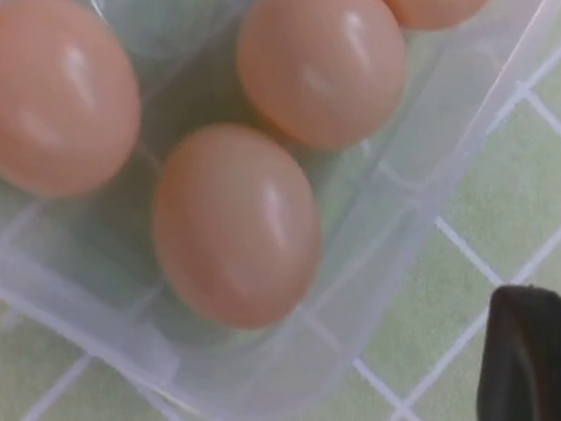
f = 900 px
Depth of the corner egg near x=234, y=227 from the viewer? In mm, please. Close to 204 millimetres.
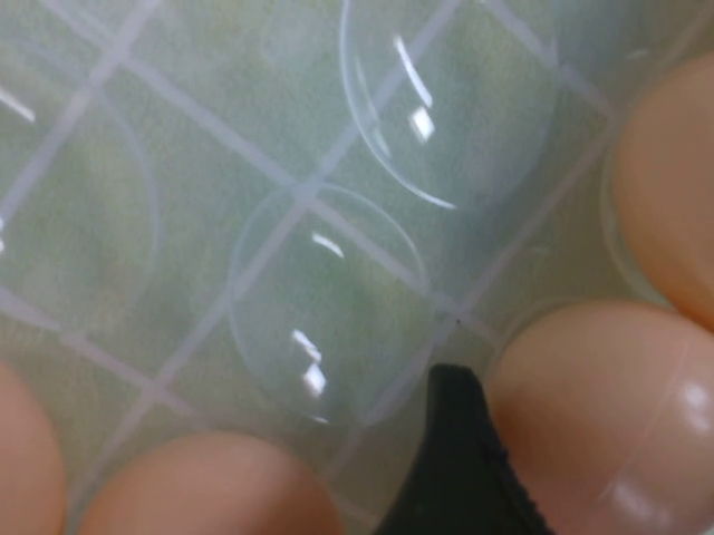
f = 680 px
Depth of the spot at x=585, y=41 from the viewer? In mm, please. Close to 117 millimetres.
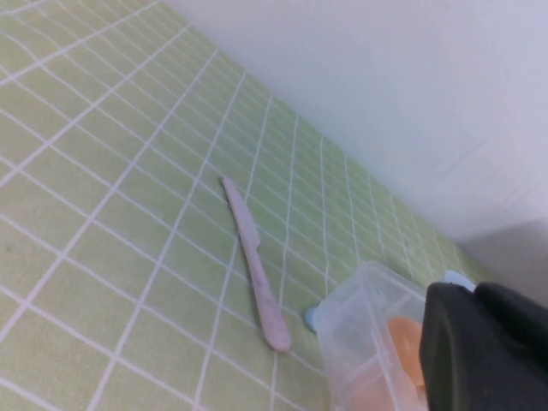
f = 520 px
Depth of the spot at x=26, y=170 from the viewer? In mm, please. Close to 358 millimetres.
